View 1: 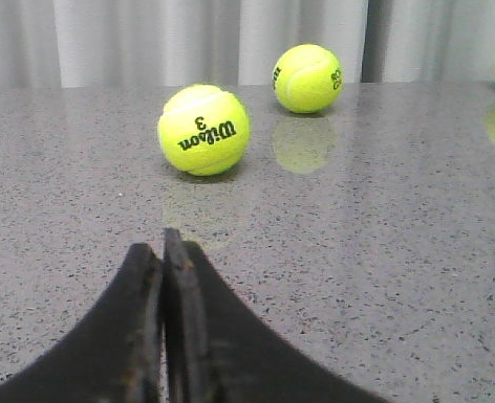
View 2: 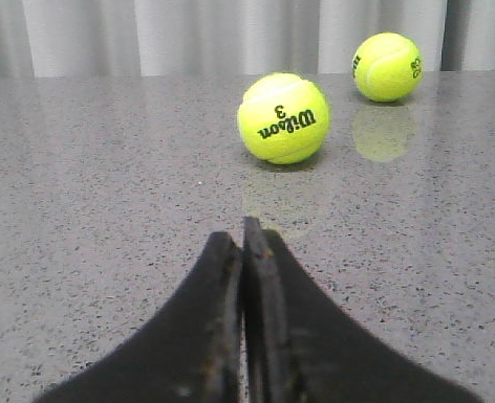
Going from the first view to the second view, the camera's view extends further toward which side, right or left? left
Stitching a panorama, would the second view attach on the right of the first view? no
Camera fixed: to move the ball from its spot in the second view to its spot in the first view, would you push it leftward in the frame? yes
